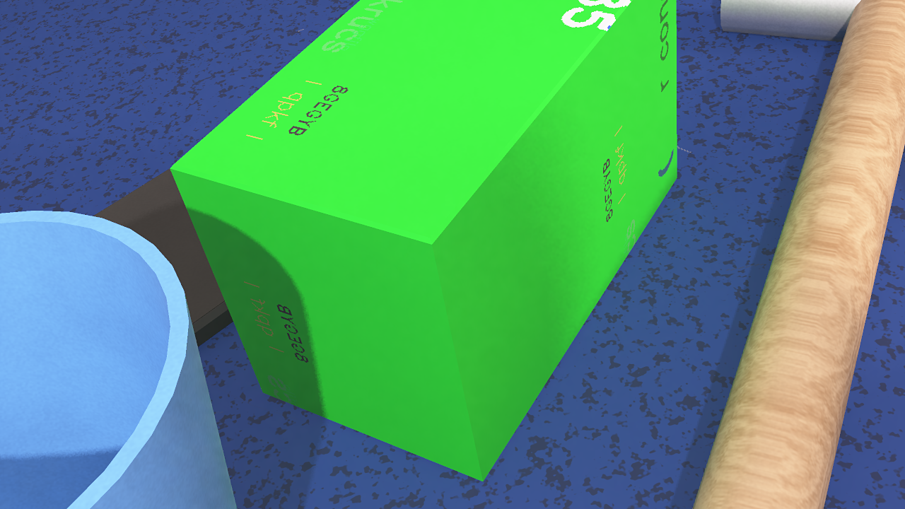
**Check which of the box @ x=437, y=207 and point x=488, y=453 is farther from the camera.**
I think point x=488, y=453.

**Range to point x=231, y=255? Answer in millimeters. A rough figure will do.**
239 millimeters from the camera.

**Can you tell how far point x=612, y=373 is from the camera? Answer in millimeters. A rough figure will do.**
Looks like 266 millimeters.

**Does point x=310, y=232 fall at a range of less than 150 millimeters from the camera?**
nope

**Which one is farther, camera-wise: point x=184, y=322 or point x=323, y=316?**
Looks like point x=323, y=316.

